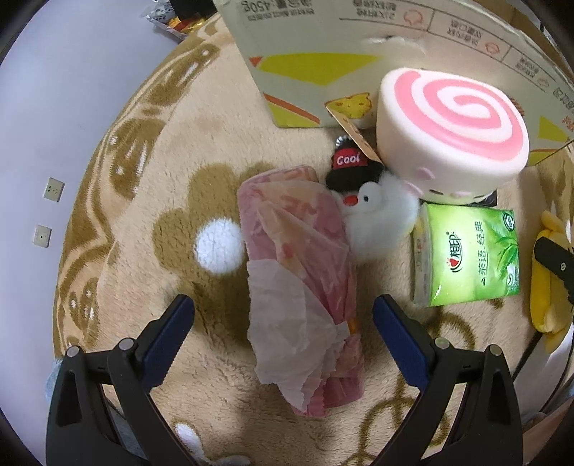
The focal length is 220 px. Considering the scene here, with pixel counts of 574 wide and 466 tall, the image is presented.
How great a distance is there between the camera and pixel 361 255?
0.341 ft

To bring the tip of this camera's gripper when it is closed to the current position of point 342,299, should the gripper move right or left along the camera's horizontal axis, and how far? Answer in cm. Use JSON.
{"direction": "right", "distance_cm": 2.7}

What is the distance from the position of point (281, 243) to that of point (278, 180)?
0.032 metres

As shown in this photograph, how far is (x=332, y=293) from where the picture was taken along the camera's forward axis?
3.82 inches

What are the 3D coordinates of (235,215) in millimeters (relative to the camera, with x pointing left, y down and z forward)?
(31, -12, 140)

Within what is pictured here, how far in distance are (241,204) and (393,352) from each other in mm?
105

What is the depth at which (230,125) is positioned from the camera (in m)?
0.156

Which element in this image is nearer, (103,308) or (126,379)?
(126,379)

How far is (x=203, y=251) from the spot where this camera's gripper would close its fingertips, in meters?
0.056

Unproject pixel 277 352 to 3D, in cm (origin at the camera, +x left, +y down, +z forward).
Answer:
(0.3, 5.5, 9.2)

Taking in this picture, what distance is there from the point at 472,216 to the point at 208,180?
0.557 feet

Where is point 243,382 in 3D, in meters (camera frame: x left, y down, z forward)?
(0.026, 0.094, 0.116)

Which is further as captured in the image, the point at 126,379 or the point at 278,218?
the point at 278,218

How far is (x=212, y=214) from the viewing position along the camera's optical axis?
14.2 centimetres

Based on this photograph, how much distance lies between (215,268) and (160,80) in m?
0.271

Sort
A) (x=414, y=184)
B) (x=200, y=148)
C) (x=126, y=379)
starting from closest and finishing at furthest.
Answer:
(x=126, y=379) < (x=414, y=184) < (x=200, y=148)

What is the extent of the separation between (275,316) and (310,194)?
60mm

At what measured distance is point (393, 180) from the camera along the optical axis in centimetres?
9.5

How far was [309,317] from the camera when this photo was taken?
92 mm

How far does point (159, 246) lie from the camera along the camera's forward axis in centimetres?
14.2

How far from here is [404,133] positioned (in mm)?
68

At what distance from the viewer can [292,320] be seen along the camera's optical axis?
0.094 m

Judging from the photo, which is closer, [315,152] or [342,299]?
[342,299]

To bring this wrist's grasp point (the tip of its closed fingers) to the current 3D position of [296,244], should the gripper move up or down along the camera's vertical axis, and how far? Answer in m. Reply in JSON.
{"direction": "up", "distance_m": 0.030}

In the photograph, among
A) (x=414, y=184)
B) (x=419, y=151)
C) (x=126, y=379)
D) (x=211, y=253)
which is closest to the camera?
(x=126, y=379)

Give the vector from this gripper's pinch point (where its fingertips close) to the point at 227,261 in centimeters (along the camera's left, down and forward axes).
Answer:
(3.4, -1.8, 0.1)

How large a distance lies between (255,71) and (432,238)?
12.1 centimetres
